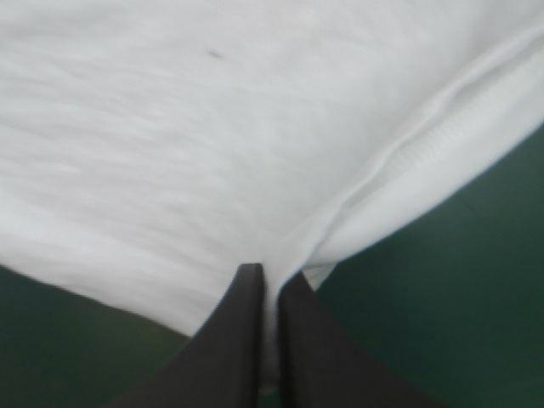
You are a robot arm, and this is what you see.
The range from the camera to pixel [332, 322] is 8.6 centimeters.
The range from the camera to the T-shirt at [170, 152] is 19.3 centimeters.
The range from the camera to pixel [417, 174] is 17.2 centimeters.
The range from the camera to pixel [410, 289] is 18.9 centimeters.
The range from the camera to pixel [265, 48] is 18.6 centimeters.
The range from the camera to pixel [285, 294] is 9.7 centimeters.
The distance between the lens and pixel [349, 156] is 18.6 centimeters.
